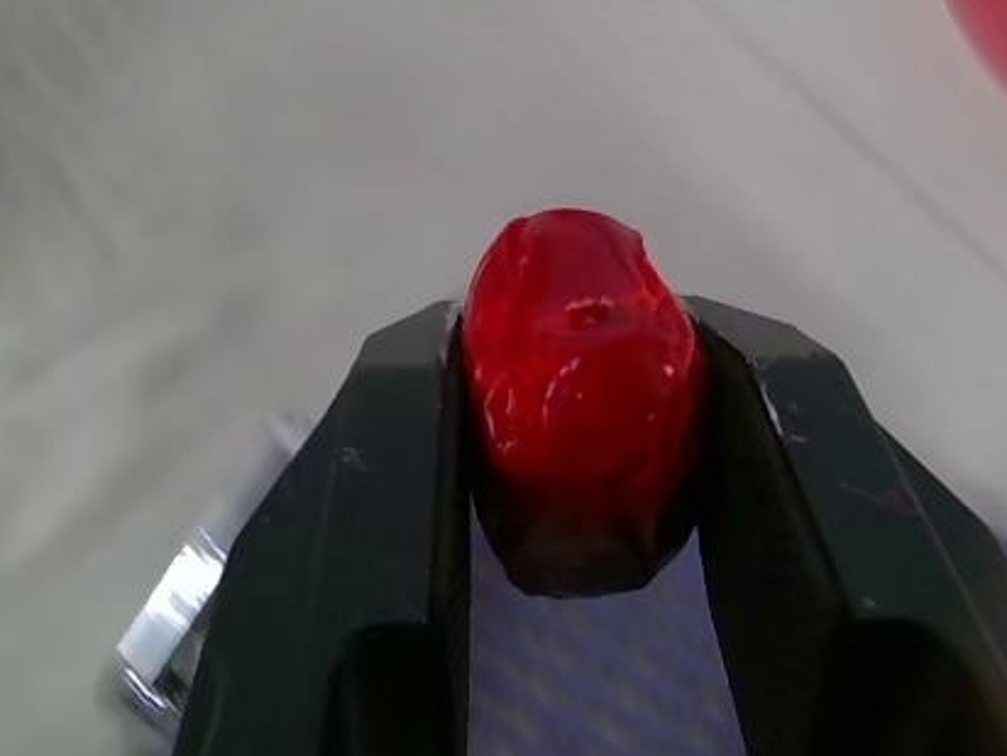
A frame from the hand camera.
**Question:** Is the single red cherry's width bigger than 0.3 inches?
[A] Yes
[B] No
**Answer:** A

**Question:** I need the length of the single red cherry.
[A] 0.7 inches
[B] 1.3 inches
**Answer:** B

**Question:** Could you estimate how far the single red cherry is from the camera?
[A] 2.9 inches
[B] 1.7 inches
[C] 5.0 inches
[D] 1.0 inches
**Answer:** A

